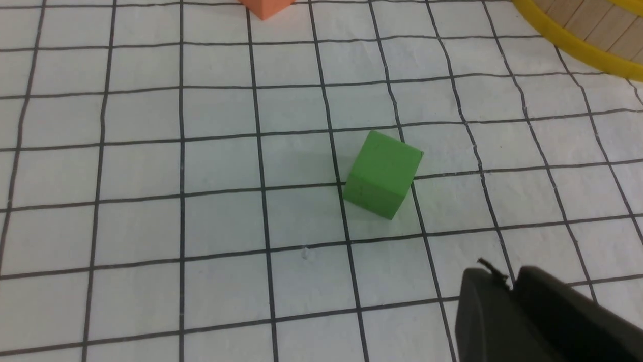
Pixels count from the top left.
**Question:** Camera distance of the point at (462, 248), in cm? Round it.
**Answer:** approximately 28 centimetres

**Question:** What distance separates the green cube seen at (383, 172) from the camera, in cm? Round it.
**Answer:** approximately 26 centimetres

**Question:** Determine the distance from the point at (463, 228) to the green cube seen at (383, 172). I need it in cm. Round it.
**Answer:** approximately 7 centimetres

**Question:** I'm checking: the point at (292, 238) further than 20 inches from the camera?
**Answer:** no

